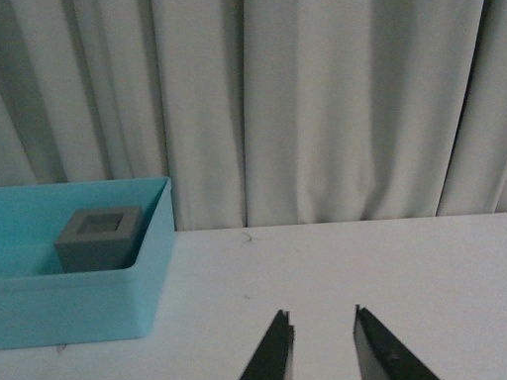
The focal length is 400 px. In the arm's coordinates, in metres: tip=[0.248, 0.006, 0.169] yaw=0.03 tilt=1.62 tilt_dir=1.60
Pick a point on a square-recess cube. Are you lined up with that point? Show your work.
Square-recess cube: pixel (98, 239)
Spot straight below the gripper: below the picture
Error right in the picture ~ -0.227 m
Error up in the picture ~ 0.336 m
Picture right, in the arm's axes = (cos(yaw), sin(yaw)) = (cos(0.03), sin(0.03)) = (1.000, 0.030)
Picture up, in the arm's axes = (-sin(yaw), cos(yaw)) = (-0.030, 1.000)
Move = error right * picture right + error up * picture up = -0.227 * (1.000, 0.030) + 0.336 * (-0.030, 1.000) = (-0.237, 0.329) m
Goal = tip + move = (0.248, 0.006) + (-0.237, 0.329) = (0.011, 0.335) m
Length of the move = sqrt((-0.237)**2 + 0.329**2) = 0.405 m
Lined up (within 0.02 m)? 0.405 >= 0.02, so no
